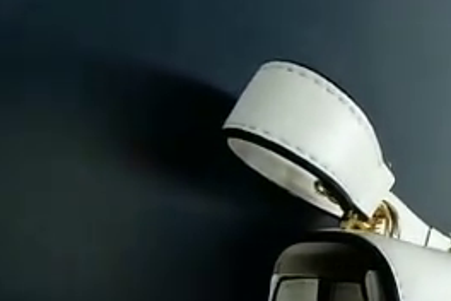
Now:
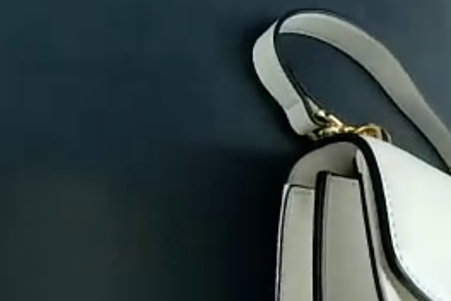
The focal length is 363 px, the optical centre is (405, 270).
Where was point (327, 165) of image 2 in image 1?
moved
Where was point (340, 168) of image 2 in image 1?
moved
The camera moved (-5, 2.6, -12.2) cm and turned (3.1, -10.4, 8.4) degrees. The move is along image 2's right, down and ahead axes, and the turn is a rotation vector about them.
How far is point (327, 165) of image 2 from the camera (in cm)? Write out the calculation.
Match in image 1: it moved, so can't triangulate
Estimated depth ≈ 13.3 cm
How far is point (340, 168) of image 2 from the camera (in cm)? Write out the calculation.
Match in image 1: it moved, so can't triangulate
Estimated depth ≈ 13.2 cm
